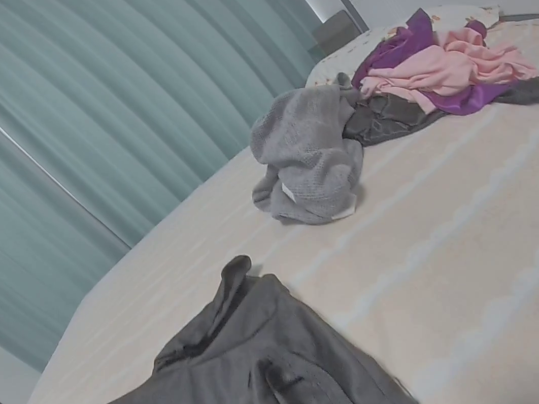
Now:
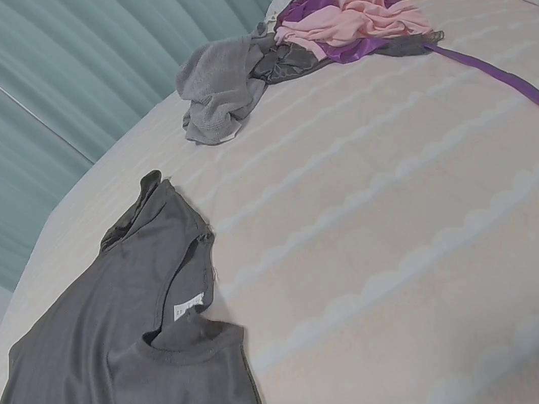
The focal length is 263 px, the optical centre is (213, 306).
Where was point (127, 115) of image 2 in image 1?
[166, 201]
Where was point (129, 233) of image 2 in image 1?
[200, 362]
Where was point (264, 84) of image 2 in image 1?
[360, 146]
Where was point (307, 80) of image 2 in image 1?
[427, 137]
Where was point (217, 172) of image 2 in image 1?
[355, 268]
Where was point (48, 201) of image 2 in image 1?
[83, 284]
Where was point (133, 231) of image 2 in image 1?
[209, 360]
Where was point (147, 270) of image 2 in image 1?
out of view
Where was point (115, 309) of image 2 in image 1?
out of view
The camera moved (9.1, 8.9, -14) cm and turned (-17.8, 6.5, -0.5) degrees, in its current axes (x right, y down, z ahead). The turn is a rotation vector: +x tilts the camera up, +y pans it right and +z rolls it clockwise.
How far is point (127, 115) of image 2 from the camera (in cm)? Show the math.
Same point in image 1: (166, 201)
Lens distortion: too large to triangulate
Estimated depth ≈ 128.7 cm
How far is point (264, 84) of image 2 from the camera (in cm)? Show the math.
Same point in image 1: (360, 146)
Lens distortion: too large to triangulate
Estimated depth ≈ 39.1 cm
